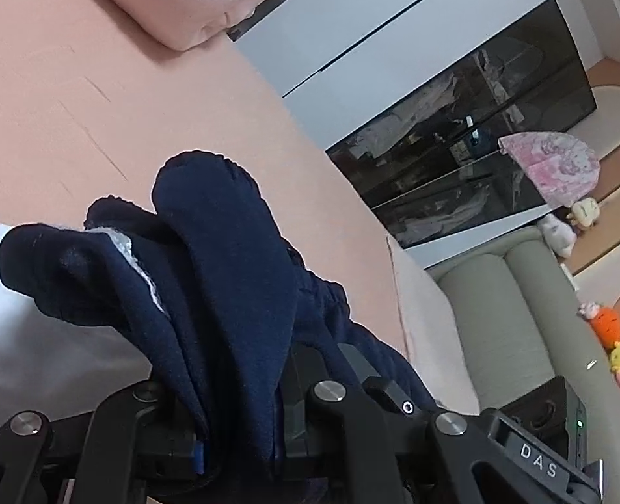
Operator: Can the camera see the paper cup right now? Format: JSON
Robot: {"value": false}
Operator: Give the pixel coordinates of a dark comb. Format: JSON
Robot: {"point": null}
